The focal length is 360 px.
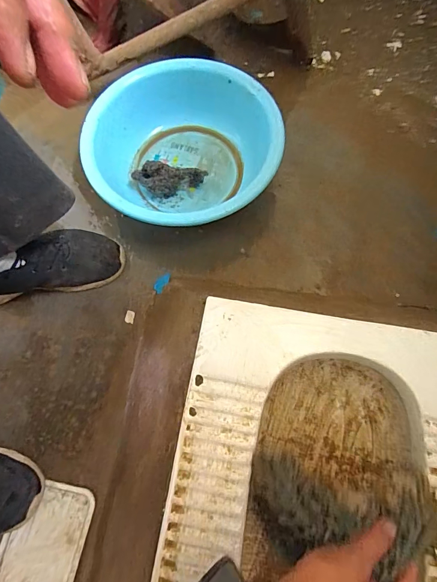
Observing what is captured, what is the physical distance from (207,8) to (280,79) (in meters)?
0.214

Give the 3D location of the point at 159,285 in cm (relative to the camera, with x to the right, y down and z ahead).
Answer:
(-10.9, -1.0, 67.0)

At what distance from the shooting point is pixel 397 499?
1.269 ft

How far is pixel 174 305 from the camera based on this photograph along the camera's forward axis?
1.991 feet

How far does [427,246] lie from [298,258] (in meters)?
0.241

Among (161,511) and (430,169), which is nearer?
(161,511)

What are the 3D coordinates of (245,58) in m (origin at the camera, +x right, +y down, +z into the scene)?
(0.069, -0.588, 0.908)

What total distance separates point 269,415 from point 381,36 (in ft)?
2.950

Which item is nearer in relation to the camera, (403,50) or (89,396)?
(89,396)

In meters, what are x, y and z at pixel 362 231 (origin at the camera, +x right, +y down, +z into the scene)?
(0.276, -0.114, 0.687)

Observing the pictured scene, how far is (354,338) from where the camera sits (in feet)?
1.620

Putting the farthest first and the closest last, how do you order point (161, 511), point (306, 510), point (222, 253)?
point (222, 253)
point (161, 511)
point (306, 510)

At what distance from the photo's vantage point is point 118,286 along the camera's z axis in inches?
26.98

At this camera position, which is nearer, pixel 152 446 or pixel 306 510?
pixel 306 510

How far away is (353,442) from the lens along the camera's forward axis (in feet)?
1.784

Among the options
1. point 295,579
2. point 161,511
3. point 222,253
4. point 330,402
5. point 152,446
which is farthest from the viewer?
point 222,253

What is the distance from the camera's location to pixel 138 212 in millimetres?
601

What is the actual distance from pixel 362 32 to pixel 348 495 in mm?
978

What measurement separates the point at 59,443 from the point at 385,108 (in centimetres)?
91.9

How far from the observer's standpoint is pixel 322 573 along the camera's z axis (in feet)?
1.081

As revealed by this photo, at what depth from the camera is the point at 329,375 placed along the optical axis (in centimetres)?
57.8

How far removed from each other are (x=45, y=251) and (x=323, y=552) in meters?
0.587

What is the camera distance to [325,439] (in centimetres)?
55.6
